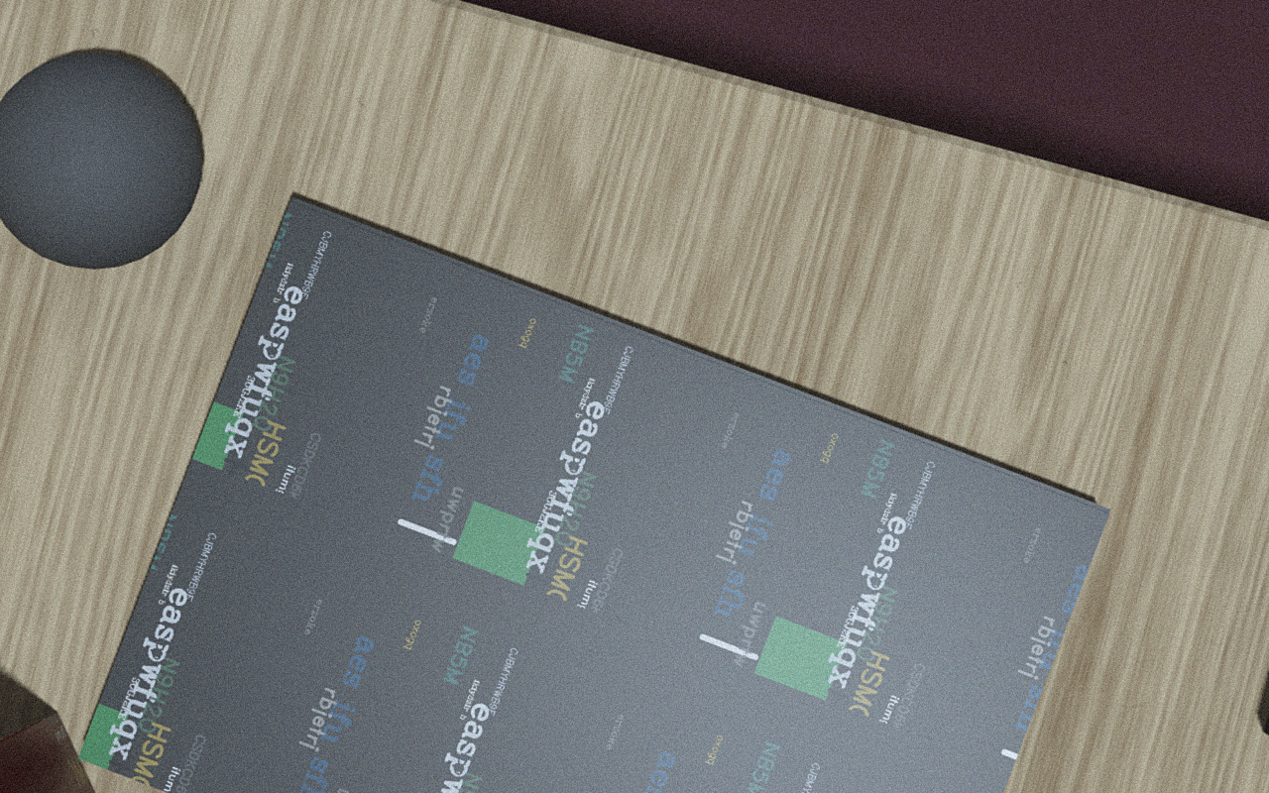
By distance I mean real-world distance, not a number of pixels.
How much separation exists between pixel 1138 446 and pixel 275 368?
0.177 m

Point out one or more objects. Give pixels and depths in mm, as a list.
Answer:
- book (567, 562): 560 mm

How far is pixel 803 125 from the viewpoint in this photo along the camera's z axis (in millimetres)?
576

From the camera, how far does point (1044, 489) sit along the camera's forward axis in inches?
22.03

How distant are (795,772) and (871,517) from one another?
0.175ft

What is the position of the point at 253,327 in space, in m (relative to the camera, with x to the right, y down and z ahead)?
(-0.076, -0.014, 0.560)

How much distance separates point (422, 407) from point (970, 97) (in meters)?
0.972

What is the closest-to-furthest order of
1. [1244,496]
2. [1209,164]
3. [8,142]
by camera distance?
[8,142] < [1244,496] < [1209,164]

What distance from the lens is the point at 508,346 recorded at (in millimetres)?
560

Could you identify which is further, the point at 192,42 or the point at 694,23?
the point at 694,23

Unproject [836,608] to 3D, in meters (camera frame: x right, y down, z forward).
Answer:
(0.040, 0.042, 0.560)

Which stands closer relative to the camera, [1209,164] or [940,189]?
[940,189]

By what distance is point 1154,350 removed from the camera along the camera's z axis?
57.6cm

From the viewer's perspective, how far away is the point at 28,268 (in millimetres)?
576

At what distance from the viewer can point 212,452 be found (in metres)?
0.560

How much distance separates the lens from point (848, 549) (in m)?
0.560

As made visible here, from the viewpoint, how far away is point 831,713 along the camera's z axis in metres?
0.560

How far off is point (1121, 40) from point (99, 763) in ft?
3.399
